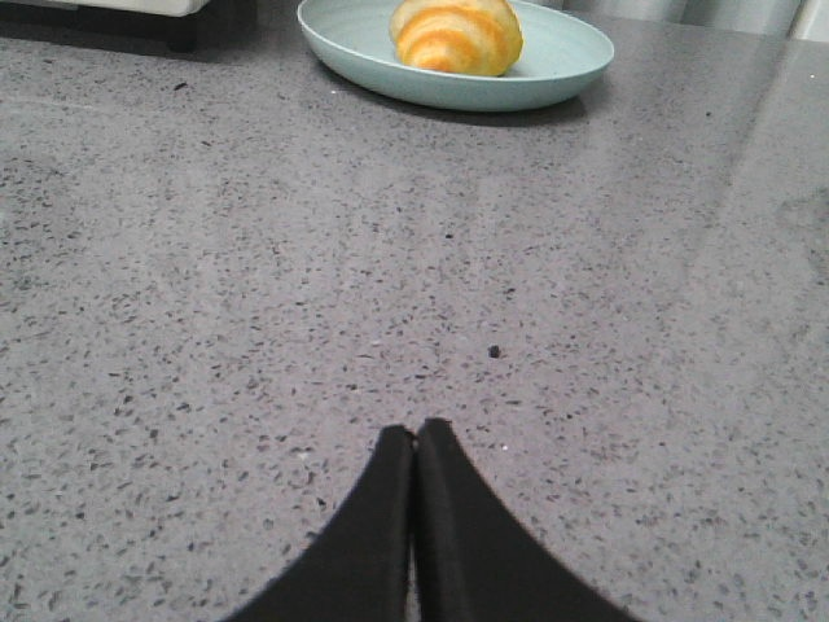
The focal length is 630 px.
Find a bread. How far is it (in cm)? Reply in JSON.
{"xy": [470, 38], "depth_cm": 36.8}
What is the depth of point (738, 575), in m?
0.153
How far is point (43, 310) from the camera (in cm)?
19.6
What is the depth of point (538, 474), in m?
0.168
